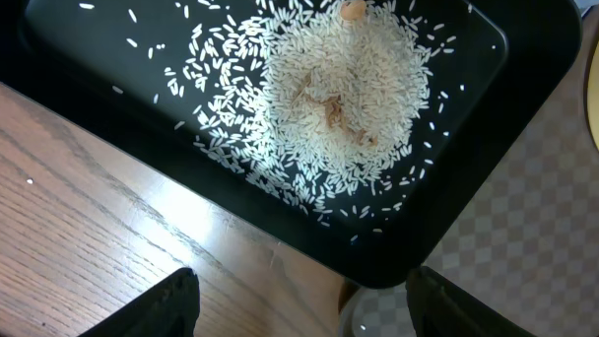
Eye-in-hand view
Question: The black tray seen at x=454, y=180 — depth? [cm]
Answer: about 19.9 centimetres

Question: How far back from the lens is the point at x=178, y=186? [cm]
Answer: about 20.4 centimetres

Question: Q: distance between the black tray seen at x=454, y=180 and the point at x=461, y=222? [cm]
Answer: about 4.4 centimetres

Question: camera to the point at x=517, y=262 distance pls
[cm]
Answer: about 23.8 centimetres

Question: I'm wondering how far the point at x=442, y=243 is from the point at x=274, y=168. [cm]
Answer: about 13.3 centimetres

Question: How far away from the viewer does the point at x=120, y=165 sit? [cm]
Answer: about 19.8 centimetres

